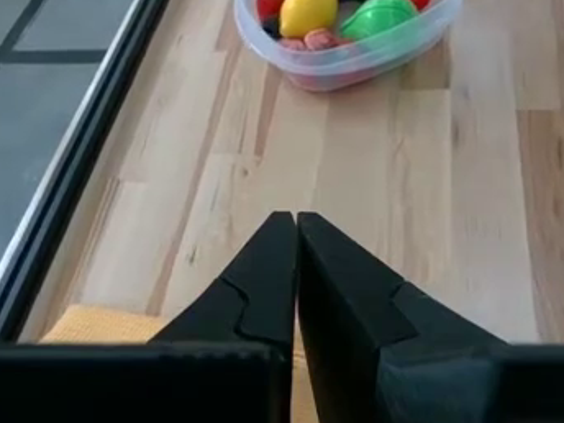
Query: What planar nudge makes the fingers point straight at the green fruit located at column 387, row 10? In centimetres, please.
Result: 9.0 to the right, 1.6 up
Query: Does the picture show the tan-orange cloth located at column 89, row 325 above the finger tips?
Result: no
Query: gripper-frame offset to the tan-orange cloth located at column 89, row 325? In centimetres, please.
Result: 11.6 to the left, 16.5 down, 18.1 forward
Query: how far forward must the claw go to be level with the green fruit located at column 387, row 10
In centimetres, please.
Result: 31.9
